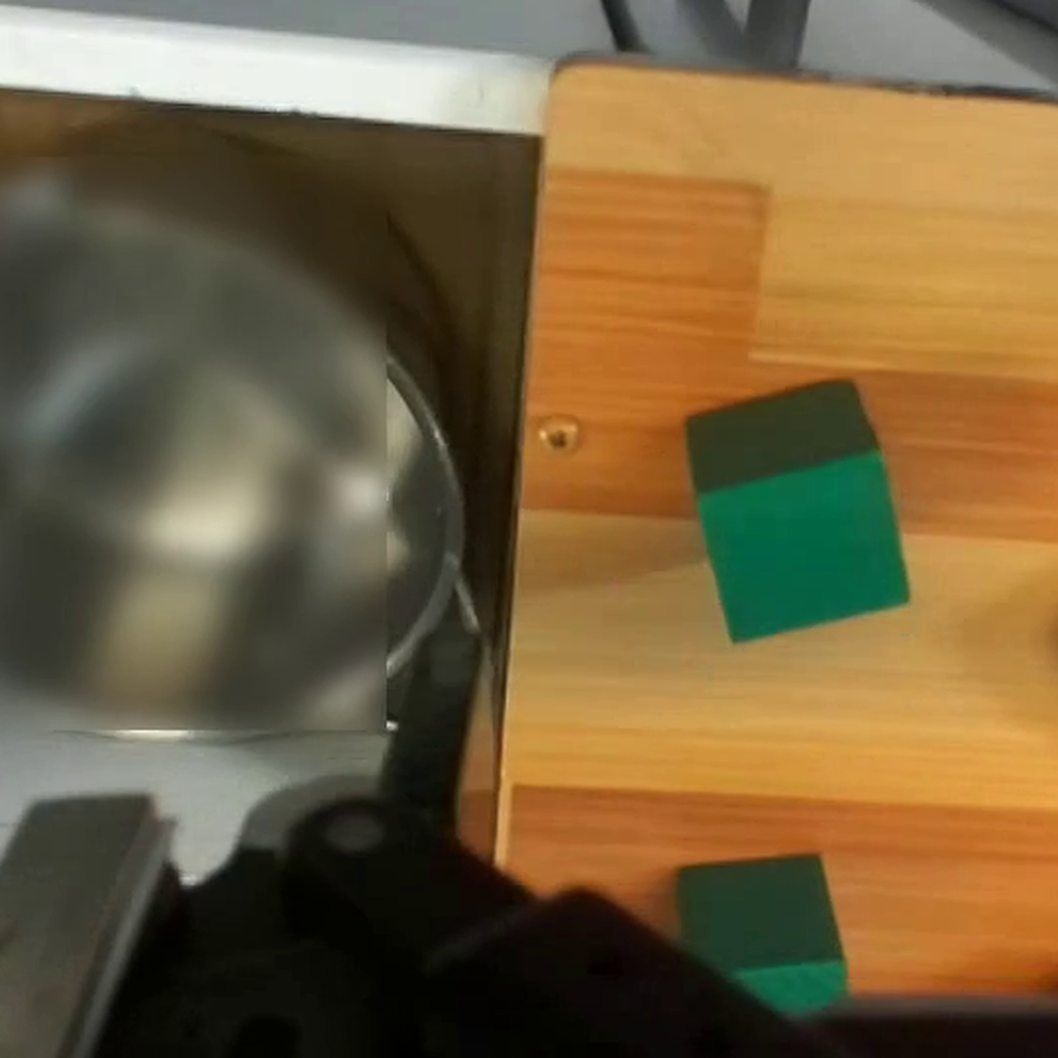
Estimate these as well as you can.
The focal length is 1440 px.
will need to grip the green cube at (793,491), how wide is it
Best guess: 30 millimetres.
